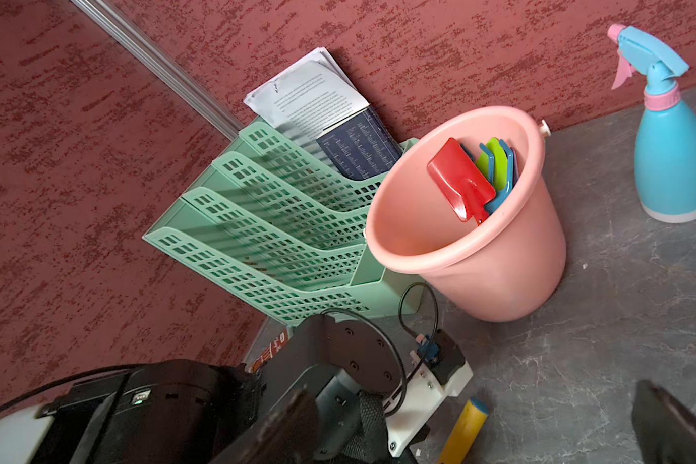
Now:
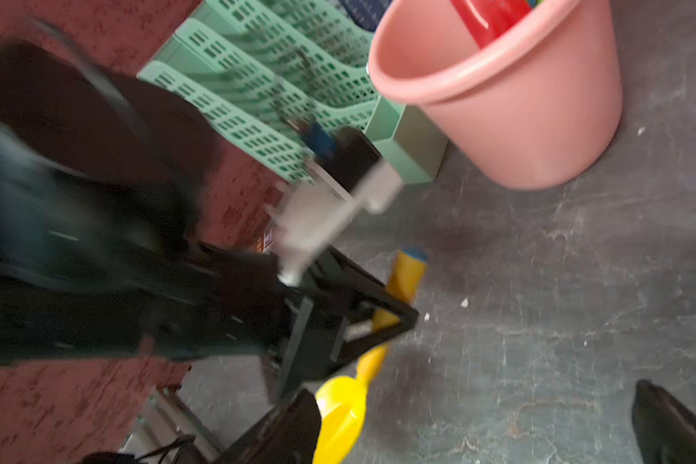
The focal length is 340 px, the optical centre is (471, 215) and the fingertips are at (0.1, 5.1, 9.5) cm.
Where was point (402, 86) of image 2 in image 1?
[400, 260]
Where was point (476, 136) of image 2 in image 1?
[460, 289]
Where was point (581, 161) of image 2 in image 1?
[542, 295]
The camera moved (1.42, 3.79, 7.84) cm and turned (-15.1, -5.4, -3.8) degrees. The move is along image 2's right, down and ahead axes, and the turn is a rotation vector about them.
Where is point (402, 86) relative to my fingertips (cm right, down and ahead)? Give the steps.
Same point in image 1: (400, 260)
Lens distortion: small, but non-square pixels can throw off triangulation
Depth by eye ≈ 24.4 cm
Right of the camera ≈ -5.0 cm
Down from the camera ≈ -8.6 cm
Offset = (right, down, depth) - fingertips = (-5.0, -8.6, 24.4) - (0.1, 5.1, 9.5) = (-5.1, -13.7, 14.9) cm
Between the fingers? no
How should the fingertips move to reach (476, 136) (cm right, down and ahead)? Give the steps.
Same point in image 1: (460, 289)
Lens distortion: small, but non-square pixels can throw off triangulation
Depth by eye ≈ 29.2 cm
Right of the camera ≈ 0.4 cm
Down from the camera ≈ -6.3 cm
Offset = (right, down, depth) - fingertips = (0.4, -6.3, 29.2) - (0.1, 5.1, 9.5) = (0.3, -11.4, 19.7) cm
Between the fingers? no
